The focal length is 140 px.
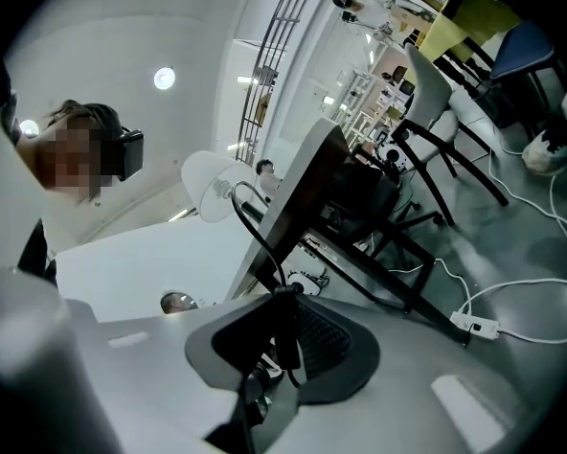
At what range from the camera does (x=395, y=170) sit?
135.9cm

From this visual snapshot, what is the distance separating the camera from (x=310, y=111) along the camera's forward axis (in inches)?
128.30

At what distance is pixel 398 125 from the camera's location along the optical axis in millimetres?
418

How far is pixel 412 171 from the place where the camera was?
1.31 meters

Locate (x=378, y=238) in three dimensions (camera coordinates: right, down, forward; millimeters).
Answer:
(919, 119, 1248)

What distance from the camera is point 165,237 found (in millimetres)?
1964

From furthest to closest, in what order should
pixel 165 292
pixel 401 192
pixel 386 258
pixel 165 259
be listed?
pixel 165 259, pixel 165 292, pixel 401 192, pixel 386 258

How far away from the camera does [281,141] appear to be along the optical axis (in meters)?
3.07

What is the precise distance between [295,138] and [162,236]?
3.80 m

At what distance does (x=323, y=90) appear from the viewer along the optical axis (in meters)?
2.93

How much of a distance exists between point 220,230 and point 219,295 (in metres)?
1.09

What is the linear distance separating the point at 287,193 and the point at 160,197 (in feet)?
22.41

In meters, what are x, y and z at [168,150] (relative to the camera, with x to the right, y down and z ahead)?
(-3.847, -2.500, 3.767)

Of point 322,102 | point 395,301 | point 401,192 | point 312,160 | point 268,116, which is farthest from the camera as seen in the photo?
point 322,102

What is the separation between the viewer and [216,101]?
3303 mm

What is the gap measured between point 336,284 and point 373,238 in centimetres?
64.8

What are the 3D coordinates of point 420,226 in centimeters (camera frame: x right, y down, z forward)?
(99.1, 0.1, 80.9)

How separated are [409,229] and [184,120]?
226.01 inches

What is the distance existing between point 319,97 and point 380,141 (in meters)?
2.64

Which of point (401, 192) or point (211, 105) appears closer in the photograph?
point (401, 192)

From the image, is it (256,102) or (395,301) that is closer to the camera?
(395,301)

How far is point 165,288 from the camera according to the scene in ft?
5.16

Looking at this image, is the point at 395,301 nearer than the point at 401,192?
Yes
